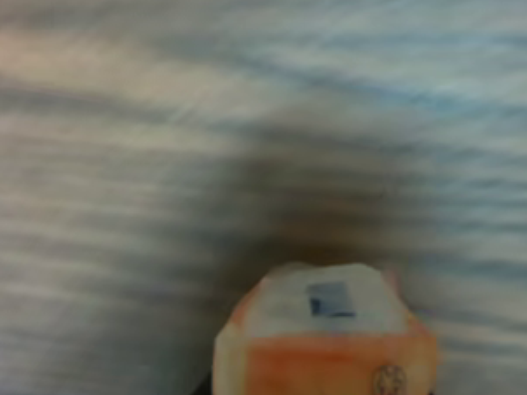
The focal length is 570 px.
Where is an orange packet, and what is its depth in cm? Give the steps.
Pixel: (327, 350)
Edge pixels: (213, 377), (433, 377)
Span in pixels = 433 − 213 = 220 px
Physical span ≈ 2.6 cm
Depth = focal length × physical span ÷ span in pixels = 570 × 2.6 ÷ 220 = 6.7 cm
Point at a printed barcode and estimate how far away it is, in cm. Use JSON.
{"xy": [330, 299], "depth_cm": 8.0}
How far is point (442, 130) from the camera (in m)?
0.11
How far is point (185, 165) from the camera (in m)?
0.11
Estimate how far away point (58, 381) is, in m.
0.11
